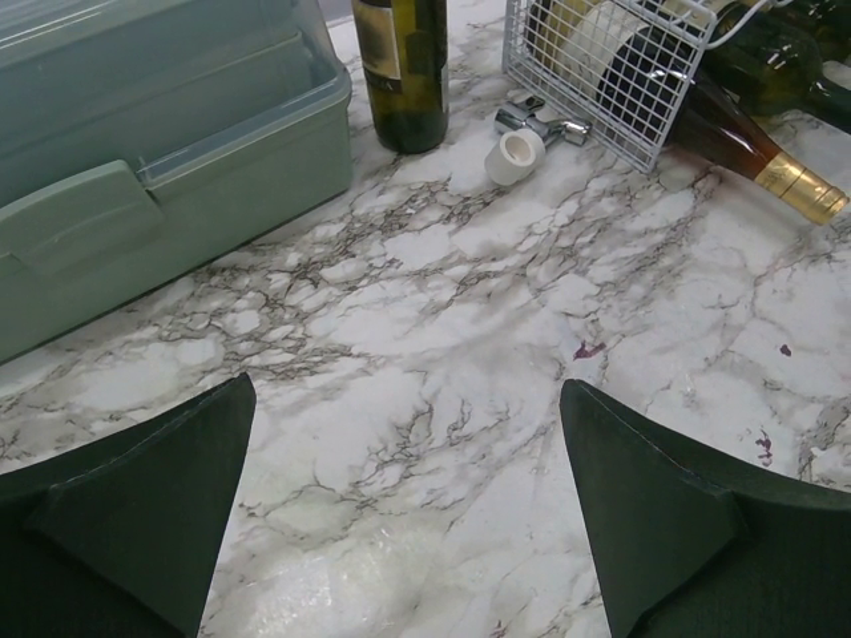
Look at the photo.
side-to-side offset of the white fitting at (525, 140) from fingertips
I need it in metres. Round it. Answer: 0.09m right.
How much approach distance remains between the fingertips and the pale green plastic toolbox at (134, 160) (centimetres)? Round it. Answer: Close to 22cm.
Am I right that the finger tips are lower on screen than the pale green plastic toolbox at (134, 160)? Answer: Yep.
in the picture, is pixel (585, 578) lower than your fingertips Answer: Yep.
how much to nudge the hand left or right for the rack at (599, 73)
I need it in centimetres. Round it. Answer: Estimate: 16cm right.
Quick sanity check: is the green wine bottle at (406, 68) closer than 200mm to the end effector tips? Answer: Nope
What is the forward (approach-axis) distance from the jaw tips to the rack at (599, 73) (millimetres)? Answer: Approx. 393mm.
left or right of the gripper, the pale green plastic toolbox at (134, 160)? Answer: I'm going with left.
